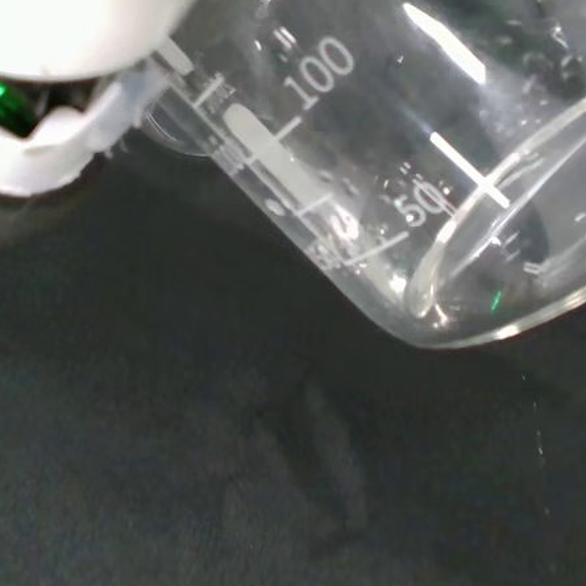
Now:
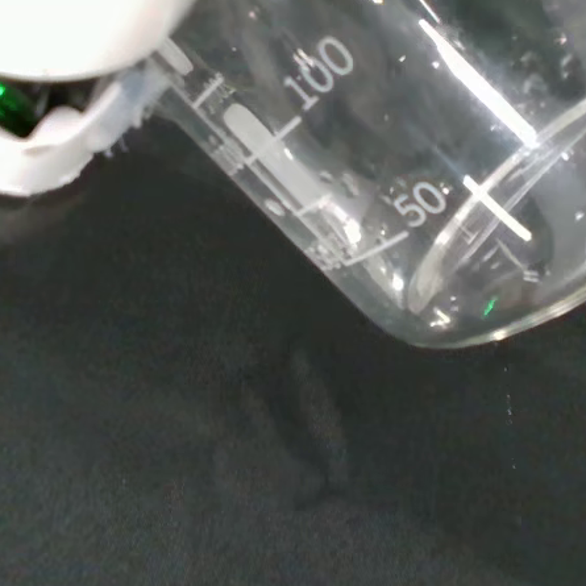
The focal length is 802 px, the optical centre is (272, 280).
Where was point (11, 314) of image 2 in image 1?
[20, 349]
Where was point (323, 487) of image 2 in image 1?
[340, 532]
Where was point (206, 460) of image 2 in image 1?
[216, 501]
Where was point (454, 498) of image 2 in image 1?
[482, 544]
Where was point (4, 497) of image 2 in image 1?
[9, 539]
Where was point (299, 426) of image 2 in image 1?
[314, 465]
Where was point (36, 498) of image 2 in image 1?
[41, 541]
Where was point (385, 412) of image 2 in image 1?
[405, 451]
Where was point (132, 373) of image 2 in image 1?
[141, 409]
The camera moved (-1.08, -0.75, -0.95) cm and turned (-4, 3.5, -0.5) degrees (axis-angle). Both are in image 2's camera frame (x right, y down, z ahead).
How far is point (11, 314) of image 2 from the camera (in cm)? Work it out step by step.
Match in image 1: (20, 349)
Lens distortion: small
Corrected for the turn = (20, 349) rotated by (4, -3.5, 0.5) degrees = (-34, 291)
Disparity in x = -34 - 11 = -45 px
Pixels from centre = -34 - 272 = -306 px
Depth = (focal length * move right - pixels from centre * move ahead) / disparity = (802 * (-1.08) - (-306) * (-0.95)) / (-45) = (-866.16 - 290.7) / (-45) = -1156.86 / (-45) = 25.7 cm
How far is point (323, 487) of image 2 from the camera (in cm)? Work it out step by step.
Match in image 1: (340, 532)
Lens distortion: small
Corrected for the turn = (340, 532) rotated by (4, -3.5, 0.5) degrees = (288, 471)
Disparity in x = 288 - 323 = -35 px
Pixels from centre = 288 - 272 = 16 px
Depth = (focal length * move right - pixels from centre * move ahead) / disparity = (802 * (-1.08) - 16 * (-0.95)) / (-35) = (-866.16 - (-15.2)) / (-35) = -850.96 / (-35) = 24.3 cm
